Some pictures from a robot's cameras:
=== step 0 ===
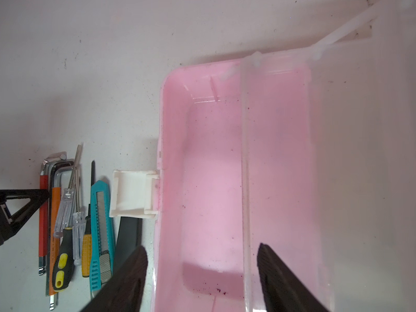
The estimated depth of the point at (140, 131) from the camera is 11 in.
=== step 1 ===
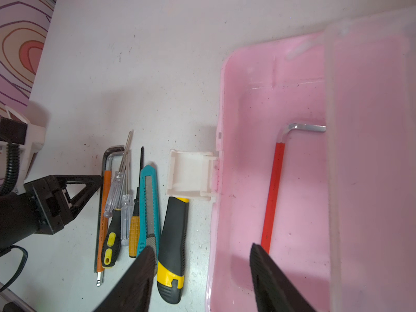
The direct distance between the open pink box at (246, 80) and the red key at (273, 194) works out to 6 in.
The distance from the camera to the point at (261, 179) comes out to 9 in.
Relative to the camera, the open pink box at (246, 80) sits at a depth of 9 in.
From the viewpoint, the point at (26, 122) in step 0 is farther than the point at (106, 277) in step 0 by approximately 3 in.
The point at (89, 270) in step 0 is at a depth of 10 in.
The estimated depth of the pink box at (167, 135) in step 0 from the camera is 8 in.
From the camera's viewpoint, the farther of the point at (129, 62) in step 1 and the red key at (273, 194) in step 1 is the point at (129, 62) in step 1.
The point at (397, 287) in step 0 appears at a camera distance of 8 in.
